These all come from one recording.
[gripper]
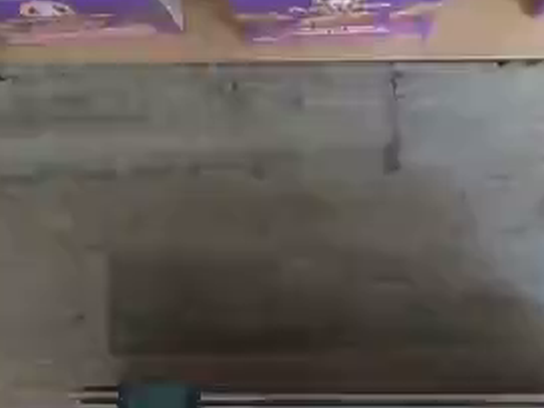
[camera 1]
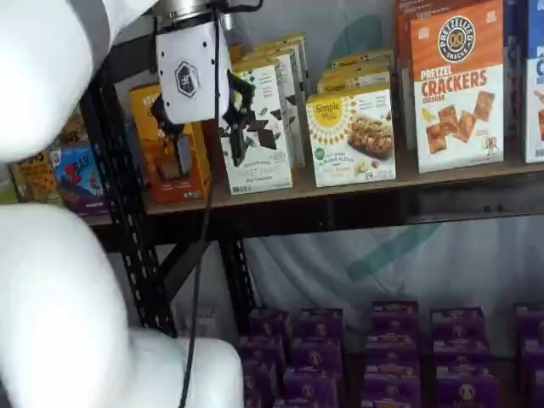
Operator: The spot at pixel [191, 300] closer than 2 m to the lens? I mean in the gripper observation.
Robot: Yes
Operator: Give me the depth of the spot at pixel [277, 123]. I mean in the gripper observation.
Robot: 0.981 m
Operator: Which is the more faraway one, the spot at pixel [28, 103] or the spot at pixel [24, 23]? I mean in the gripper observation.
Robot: The spot at pixel [28, 103]
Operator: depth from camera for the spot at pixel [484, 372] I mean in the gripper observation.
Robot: 0.969 m
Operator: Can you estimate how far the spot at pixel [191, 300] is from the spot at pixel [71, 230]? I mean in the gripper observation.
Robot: 0.114 m
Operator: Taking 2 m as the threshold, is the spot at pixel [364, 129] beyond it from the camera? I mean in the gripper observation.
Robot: No
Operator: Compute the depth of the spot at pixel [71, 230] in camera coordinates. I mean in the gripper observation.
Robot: 0.988 m
